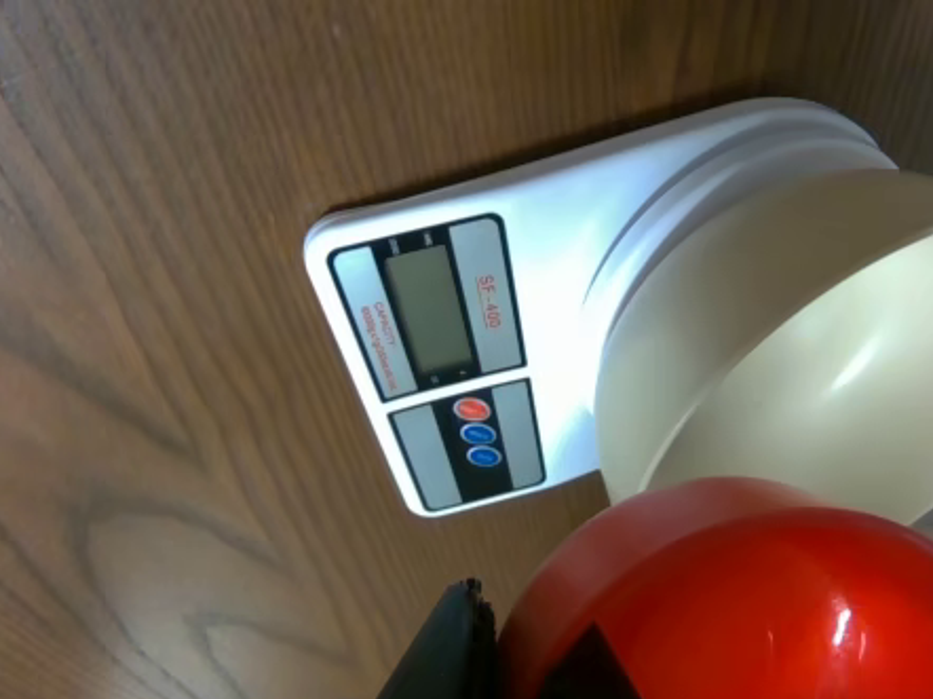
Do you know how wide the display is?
2.0 cm.
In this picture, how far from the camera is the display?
21.8 cm.
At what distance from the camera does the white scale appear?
22.4 cm.
